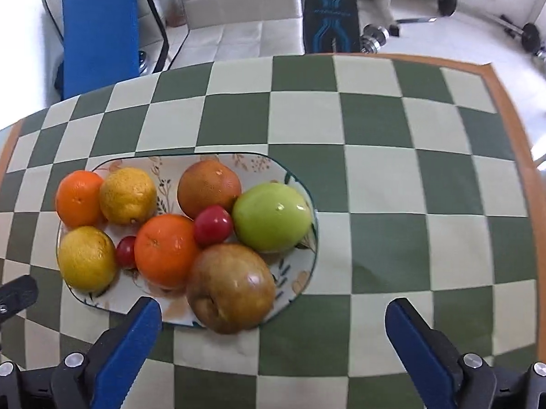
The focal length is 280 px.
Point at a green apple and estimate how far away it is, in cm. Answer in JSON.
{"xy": [273, 216], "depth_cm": 20.4}
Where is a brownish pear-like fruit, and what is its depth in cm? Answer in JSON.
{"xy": [232, 290], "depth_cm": 17.4}
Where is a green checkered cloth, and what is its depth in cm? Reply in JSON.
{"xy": [306, 406], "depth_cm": 20.7}
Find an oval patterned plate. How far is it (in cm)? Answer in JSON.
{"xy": [290, 268], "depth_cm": 23.0}
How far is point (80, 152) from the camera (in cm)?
31.2
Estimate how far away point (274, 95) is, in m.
0.303
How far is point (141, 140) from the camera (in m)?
0.304
